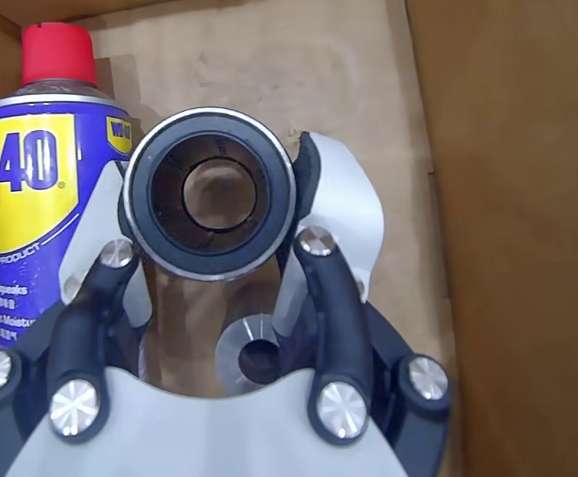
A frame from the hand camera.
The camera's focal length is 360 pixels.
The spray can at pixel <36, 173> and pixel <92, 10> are 104 mm apart.
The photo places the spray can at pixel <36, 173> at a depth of 119 mm.
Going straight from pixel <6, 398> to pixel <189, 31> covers 175 mm.
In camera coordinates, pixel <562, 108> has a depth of 103 mm.
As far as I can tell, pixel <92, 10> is 155 mm from the camera.
